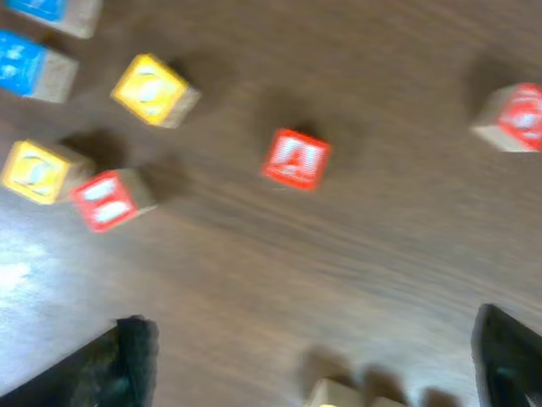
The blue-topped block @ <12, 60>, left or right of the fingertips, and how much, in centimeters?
Left: 17.0cm
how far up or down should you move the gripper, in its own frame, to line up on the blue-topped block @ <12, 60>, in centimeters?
Up: 5.4cm
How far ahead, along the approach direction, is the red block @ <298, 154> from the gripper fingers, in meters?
0.140m
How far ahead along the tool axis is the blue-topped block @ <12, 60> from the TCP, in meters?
0.156m
